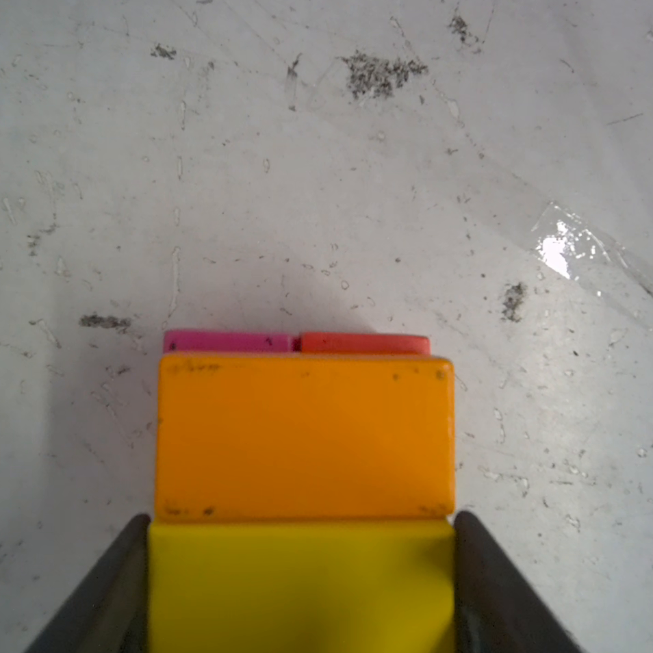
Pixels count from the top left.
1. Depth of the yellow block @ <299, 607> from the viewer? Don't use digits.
Three inches.
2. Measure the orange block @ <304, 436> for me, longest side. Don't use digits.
Two inches.
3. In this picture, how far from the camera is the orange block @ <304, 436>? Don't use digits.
Three inches.
